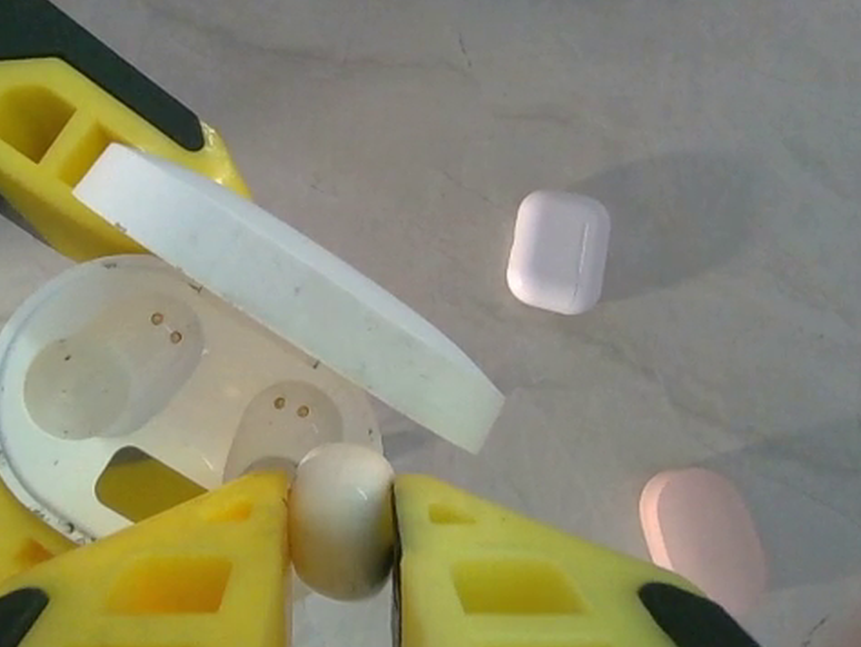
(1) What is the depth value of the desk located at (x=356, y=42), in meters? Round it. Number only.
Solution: 0.39
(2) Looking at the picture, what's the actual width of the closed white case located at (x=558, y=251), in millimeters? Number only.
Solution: 44
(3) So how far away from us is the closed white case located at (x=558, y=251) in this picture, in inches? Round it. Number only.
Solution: 13
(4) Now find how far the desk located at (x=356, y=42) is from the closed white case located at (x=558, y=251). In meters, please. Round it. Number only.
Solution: 0.16
